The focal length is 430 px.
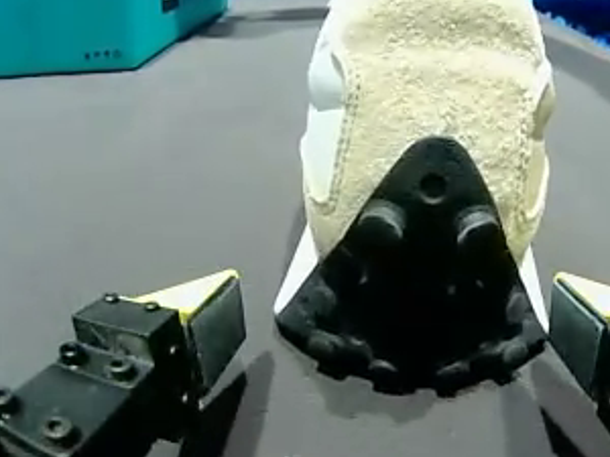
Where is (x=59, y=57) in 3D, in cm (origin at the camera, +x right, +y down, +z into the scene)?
(-29.0, -16.4, 40.5)

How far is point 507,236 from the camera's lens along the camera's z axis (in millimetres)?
92

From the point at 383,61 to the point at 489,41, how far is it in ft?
0.07

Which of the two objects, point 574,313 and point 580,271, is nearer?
point 574,313

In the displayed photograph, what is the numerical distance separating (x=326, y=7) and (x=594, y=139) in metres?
0.58

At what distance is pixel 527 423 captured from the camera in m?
0.11

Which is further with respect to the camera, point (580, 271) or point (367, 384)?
point (580, 271)

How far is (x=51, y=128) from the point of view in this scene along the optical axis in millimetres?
302

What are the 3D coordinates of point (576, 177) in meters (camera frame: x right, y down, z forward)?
(0.152, -0.024, 0.208)

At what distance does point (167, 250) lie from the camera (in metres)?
0.19

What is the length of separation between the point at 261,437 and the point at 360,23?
115 mm

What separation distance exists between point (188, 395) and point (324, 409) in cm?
5.5

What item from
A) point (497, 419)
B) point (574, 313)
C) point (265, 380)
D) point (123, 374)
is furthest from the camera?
point (265, 380)

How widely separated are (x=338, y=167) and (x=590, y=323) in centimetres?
6.9

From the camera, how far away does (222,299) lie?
10.2cm

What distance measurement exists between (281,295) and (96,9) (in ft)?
1.27

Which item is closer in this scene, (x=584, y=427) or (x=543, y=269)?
(x=584, y=427)

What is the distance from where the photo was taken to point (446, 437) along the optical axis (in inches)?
4.39

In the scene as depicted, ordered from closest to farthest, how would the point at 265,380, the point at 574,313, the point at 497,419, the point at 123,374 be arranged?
1. the point at 123,374
2. the point at 574,313
3. the point at 497,419
4. the point at 265,380

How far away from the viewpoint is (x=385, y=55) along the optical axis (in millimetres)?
83

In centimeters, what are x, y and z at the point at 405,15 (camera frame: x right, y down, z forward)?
(1.9, -4.3, 7.8)

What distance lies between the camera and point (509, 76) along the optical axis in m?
0.08

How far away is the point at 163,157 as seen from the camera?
0.26 m
